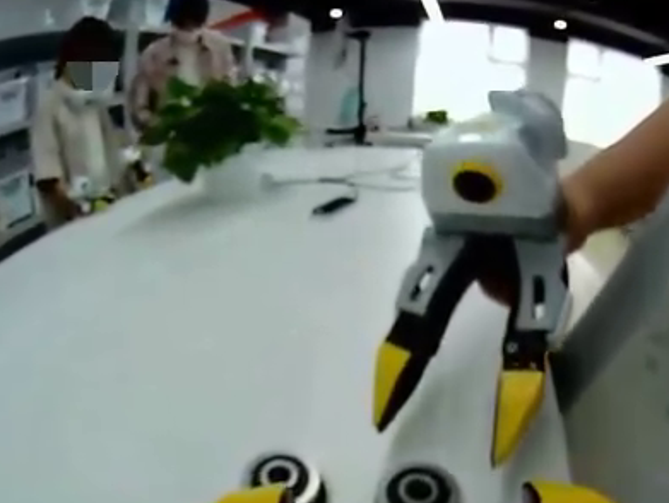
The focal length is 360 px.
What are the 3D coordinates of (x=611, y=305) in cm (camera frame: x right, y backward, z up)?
(21.3, -22.0, -3.4)

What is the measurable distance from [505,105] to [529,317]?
12.1 cm

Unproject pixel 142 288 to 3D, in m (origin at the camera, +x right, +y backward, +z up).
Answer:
(-0.250, -0.424, -0.036)

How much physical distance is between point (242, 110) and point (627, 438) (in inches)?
31.11

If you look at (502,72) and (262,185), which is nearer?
(262,185)

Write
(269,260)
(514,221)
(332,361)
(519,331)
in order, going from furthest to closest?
(269,260) → (332,361) → (514,221) → (519,331)

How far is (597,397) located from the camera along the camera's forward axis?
0.667 feet

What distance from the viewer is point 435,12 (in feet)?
13.348

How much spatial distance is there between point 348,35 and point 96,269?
6.637 ft

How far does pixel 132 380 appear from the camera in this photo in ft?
0.853

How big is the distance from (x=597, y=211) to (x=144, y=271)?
0.543 metres

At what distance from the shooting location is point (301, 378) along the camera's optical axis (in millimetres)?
256

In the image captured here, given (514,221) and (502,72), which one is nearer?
(514,221)

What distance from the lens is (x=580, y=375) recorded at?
23.2 centimetres

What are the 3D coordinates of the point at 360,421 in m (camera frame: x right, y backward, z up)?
(0.014, -0.212, -0.107)

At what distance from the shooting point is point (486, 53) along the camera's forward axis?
13.276 feet

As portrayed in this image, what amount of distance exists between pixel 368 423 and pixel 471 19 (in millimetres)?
5327

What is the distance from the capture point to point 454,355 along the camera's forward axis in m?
0.270

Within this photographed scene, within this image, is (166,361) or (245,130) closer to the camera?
(166,361)

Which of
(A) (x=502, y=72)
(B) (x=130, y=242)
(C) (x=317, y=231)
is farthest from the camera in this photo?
(A) (x=502, y=72)

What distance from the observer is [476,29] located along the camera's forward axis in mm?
4007

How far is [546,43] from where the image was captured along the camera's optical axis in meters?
3.681

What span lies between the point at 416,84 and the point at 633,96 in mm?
2934
